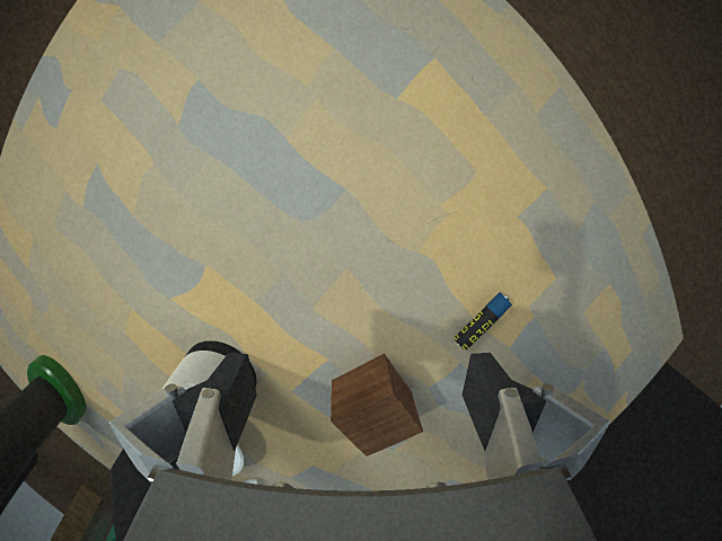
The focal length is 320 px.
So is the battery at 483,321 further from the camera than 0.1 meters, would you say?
Yes.
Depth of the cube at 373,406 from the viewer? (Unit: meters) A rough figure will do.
0.20 meters.
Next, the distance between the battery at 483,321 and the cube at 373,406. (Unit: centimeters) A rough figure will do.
10 centimeters.
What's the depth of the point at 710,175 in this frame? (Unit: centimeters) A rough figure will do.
95 centimeters.
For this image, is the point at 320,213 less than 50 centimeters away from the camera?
Yes.
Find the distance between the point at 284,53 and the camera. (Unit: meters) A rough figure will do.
0.17 meters.
